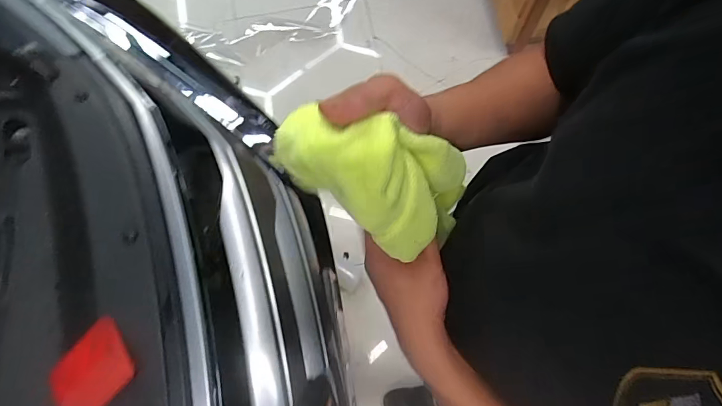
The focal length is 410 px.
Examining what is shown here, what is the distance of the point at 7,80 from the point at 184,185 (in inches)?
10.01

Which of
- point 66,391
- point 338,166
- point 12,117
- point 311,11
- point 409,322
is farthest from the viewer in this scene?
point 311,11

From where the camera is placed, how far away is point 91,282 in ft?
1.482

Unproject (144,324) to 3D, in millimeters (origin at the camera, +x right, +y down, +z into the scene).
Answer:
(-245, 138, 462)

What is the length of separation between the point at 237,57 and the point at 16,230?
146.5 centimetres

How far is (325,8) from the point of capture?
1.809 meters

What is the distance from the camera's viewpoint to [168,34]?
745 millimetres

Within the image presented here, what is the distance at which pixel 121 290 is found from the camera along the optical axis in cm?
46.3

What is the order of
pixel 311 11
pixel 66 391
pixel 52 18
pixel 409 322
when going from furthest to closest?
pixel 311 11, pixel 52 18, pixel 66 391, pixel 409 322

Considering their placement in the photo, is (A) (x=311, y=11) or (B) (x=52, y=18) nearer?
(B) (x=52, y=18)

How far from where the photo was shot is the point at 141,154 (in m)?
0.528

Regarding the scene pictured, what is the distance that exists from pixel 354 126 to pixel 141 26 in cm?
64.8

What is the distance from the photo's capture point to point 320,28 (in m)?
1.809

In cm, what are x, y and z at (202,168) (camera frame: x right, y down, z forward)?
(-21.9, -4.7, 56.3)

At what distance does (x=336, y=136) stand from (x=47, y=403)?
0.460 m

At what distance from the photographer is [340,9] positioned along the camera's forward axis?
1.860m

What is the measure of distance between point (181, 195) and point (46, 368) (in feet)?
0.789

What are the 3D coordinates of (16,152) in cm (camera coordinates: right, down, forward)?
(-43.4, -6.3, 51.4)

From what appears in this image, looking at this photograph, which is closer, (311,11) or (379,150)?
(379,150)

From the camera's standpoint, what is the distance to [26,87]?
1.687 feet

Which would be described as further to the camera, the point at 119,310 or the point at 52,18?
the point at 52,18

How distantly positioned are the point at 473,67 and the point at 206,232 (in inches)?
59.35

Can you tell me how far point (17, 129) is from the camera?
0.517m
